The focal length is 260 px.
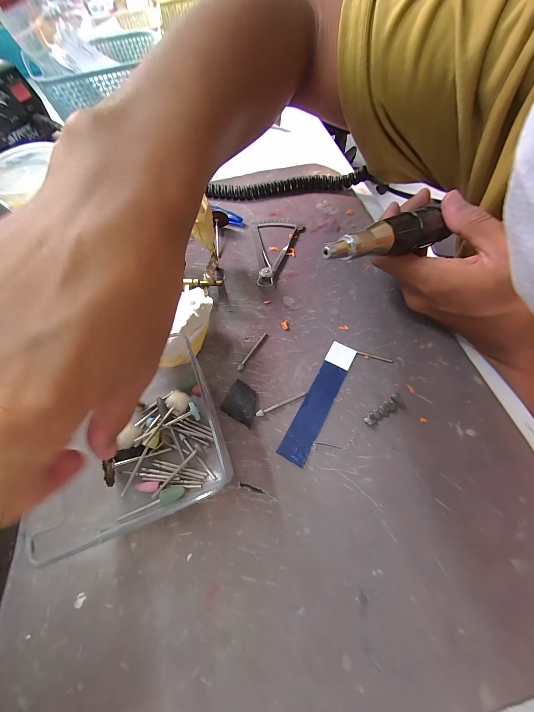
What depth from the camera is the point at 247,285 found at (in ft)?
0.836

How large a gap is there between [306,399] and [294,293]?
0.346 feet

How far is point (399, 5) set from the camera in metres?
0.168

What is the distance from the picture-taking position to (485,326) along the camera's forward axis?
0.181 meters

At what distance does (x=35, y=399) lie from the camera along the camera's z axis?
76 millimetres

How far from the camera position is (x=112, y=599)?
6.05 inches

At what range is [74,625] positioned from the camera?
0.484 feet

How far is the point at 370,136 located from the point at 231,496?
1.029 feet

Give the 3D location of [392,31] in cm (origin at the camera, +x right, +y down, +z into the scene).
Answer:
(8.5, -21.9, 17.2)

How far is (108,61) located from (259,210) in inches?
12.80

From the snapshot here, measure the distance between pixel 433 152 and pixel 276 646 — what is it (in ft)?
1.216

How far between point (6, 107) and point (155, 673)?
61.5 centimetres

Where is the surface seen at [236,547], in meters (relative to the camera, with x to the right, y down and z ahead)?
(-0.020, 0.123, 0.163)

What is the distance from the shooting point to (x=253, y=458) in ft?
0.607

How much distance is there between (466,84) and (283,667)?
1.219ft

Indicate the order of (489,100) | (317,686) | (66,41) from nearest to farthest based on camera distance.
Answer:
(317,686) → (489,100) → (66,41)

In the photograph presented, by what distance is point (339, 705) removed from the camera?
0.131 metres

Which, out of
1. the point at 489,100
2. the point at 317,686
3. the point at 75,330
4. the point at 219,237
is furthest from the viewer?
the point at 219,237

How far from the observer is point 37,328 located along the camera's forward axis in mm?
79

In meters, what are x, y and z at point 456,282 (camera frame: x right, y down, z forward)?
(0.126, -0.049, 0.169)

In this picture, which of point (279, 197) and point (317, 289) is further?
point (279, 197)

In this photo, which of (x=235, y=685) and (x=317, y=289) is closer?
(x=235, y=685)

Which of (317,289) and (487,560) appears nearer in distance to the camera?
(487,560)
